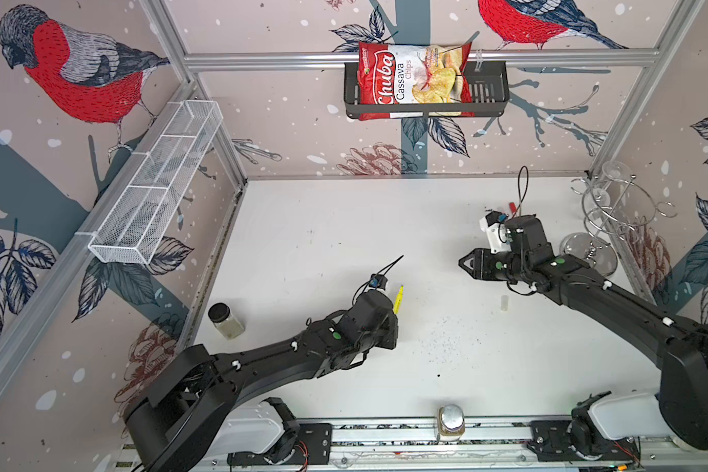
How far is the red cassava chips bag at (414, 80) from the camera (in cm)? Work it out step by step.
True size ≈ 16.5 cm
Edges: (413, 44), (416, 117)
Size in the image = √((416 − 413)² + (117 − 44)²) = 73 px
Focal length ≈ 370 px
Distance = focal length × true size / size in the image = 370 × 16.5 / 73 = 83.6 cm
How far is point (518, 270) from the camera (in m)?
0.711
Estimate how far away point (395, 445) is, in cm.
75.7
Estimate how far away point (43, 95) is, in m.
0.604
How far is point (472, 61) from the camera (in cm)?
91.4
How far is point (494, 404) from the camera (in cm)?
79.5
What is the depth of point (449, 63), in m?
0.870
